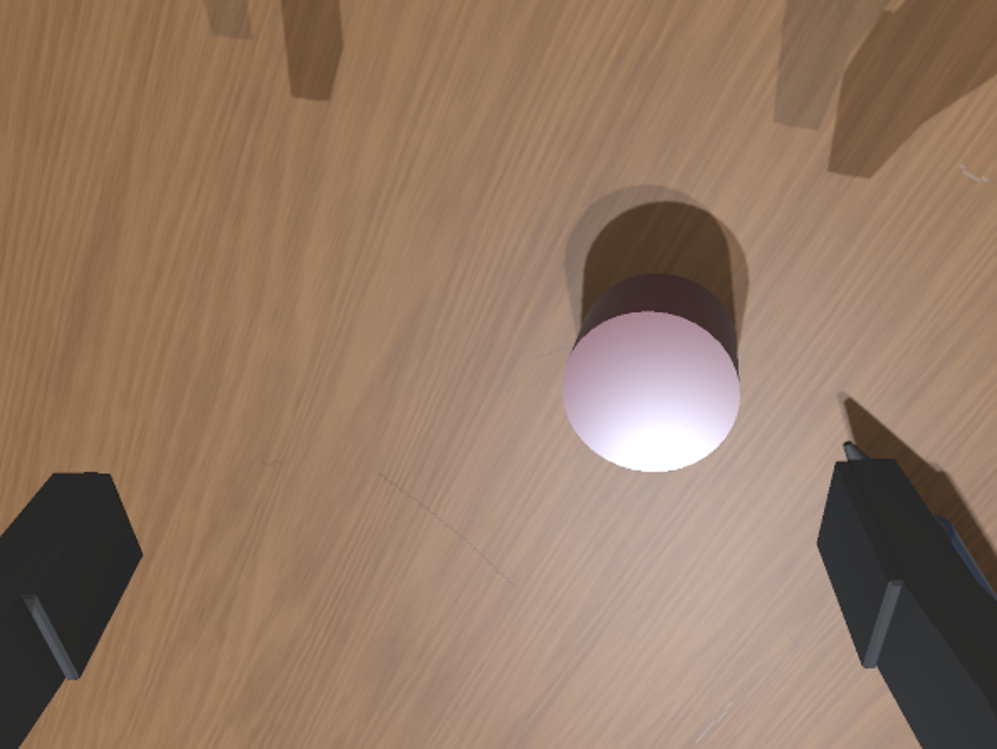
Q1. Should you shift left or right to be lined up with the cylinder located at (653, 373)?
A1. Right, I think.

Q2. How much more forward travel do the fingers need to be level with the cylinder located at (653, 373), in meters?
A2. The cylinder located at (653, 373) is 0.046 m ahead.

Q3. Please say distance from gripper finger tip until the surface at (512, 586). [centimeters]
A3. approx 10.8 cm

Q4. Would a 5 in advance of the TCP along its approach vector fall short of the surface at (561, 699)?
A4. No

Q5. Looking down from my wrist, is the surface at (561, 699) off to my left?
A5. No

